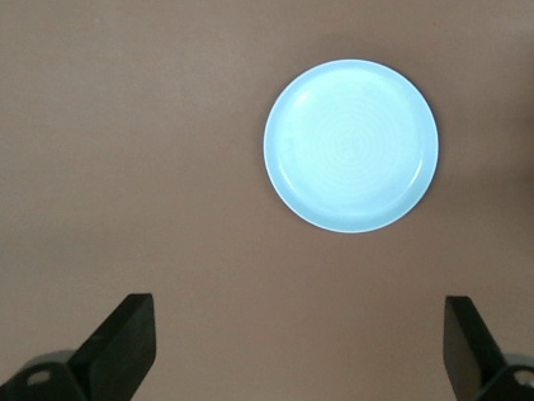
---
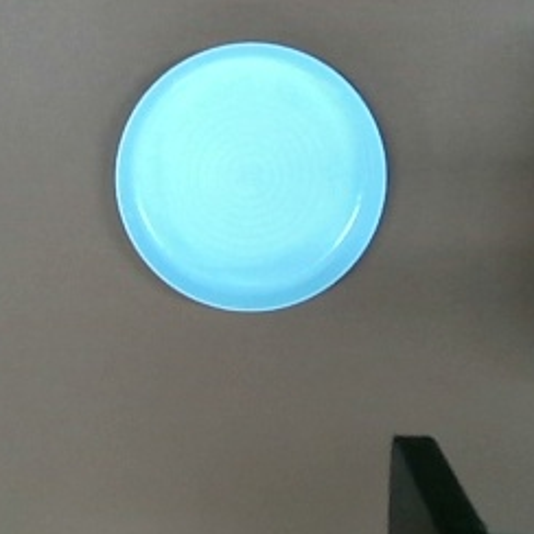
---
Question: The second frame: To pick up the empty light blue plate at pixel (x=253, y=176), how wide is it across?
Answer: 187 millimetres

